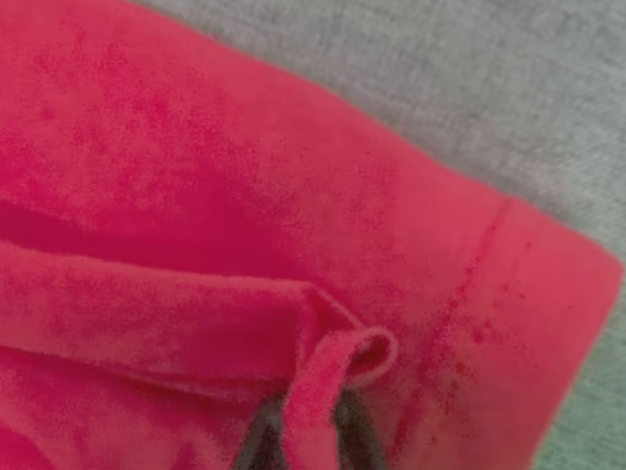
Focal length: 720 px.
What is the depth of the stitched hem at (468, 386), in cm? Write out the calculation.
Physical size ≈ 2.2 cm
Edges: (422, 363), (548, 428)
Size in the image = √((548 - 422)² + (428 - 363)²) = 142 px
Distance = focal length × physical size / size in the image = 720 × 2.2 / 142 = 11.2 cm
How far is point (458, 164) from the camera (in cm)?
11.1
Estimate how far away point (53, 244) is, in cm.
10.9
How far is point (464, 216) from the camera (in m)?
0.105
